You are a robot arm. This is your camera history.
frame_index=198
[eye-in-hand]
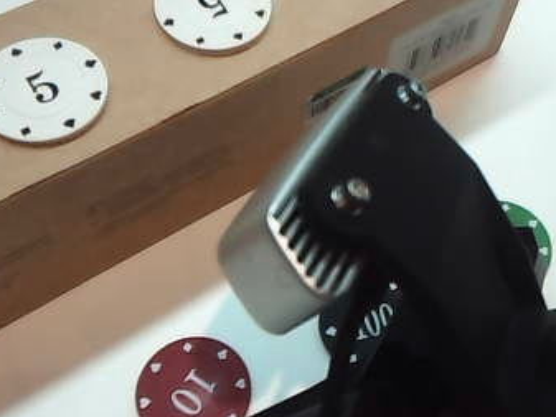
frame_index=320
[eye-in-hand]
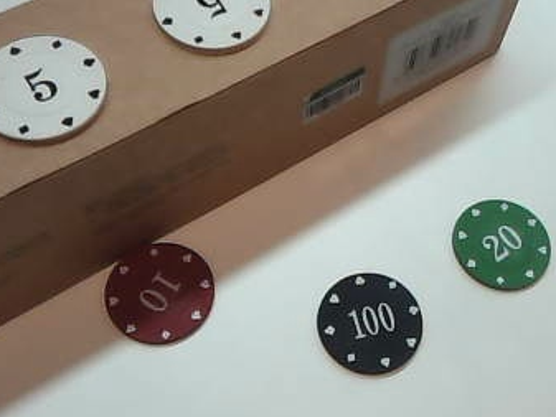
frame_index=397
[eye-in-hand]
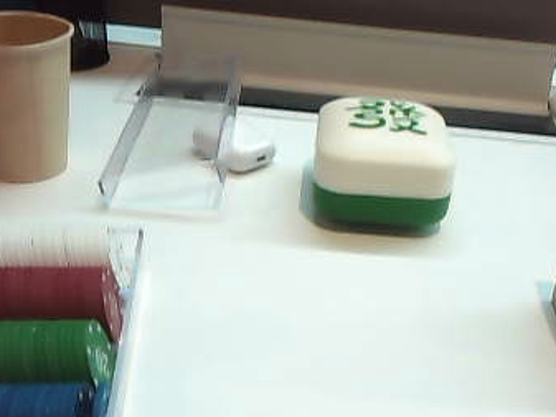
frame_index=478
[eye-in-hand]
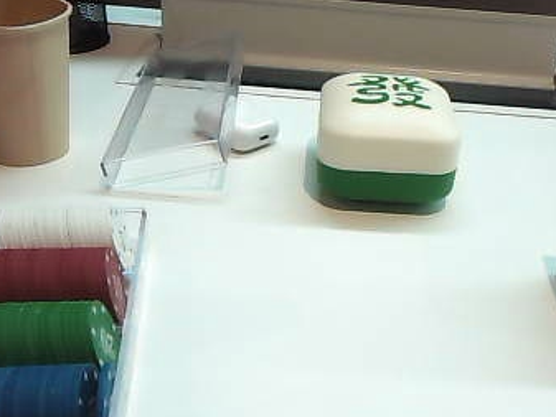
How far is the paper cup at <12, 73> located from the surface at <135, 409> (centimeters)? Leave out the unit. 23.9
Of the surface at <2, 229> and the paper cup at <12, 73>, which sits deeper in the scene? paper cup at <12, 73>
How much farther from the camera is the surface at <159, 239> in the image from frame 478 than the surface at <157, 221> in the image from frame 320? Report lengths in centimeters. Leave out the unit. 15.1
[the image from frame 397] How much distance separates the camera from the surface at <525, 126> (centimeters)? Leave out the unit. 63.7
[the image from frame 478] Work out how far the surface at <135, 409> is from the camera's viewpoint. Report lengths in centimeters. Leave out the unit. 31.4
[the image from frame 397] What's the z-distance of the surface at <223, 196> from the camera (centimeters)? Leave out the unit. 49.6
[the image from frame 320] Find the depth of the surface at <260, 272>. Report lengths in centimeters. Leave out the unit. 27.9
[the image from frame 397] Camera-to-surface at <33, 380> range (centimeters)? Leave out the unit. 29.4
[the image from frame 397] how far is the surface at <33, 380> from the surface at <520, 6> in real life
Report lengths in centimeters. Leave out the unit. 58.0
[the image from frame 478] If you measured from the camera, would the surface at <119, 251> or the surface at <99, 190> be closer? surface at <119, 251>
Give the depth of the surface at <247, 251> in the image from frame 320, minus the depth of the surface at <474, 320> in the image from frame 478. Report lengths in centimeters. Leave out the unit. -8.4
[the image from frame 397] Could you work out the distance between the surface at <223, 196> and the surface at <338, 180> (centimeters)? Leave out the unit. 8.9
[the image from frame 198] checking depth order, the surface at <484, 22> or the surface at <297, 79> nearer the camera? surface at <297, 79>
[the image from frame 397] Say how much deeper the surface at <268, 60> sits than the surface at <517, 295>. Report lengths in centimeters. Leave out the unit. 29.3
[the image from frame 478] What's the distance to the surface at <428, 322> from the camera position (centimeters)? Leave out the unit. 36.6
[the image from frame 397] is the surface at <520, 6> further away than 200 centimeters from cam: no
